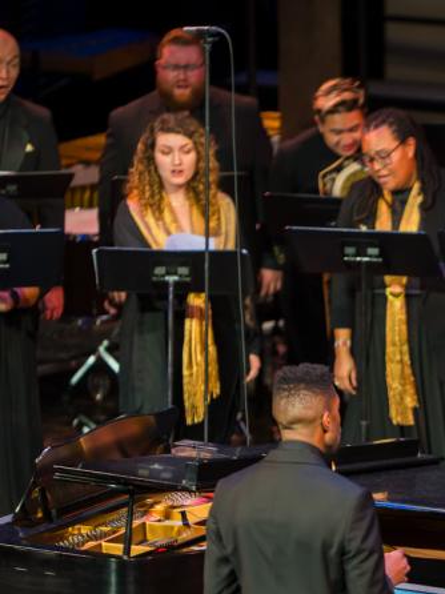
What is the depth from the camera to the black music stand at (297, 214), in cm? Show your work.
Edge pixels: (263, 211), (338, 216)
Physical size parallel to the image plane: about 34.4 cm
Size in the image = sqrt((338 - 263)^2 + (216 - 211)^2) = 75 px
Focal length: about 4310 px
Depth = focal length * physical size / size in the image = 4310 * 34.4 / 75 = 1976.9 cm
